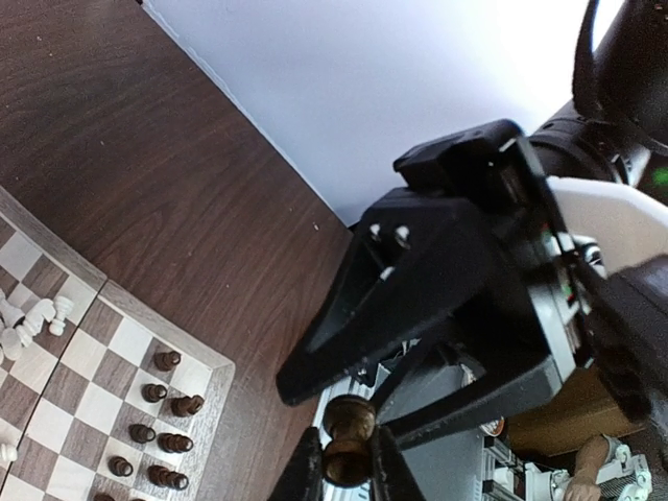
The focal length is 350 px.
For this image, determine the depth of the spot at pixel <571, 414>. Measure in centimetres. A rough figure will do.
It's roughly 202cm from the lens.
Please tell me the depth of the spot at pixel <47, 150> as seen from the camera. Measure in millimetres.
Roughly 249mm from the viewpoint.
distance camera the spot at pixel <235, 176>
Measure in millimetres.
About 450mm.
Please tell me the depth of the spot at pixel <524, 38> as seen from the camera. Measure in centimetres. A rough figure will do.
The spot at pixel <524, 38> sits about 41cm away.
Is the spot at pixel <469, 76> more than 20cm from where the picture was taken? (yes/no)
Yes
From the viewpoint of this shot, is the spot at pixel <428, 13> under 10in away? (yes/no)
No
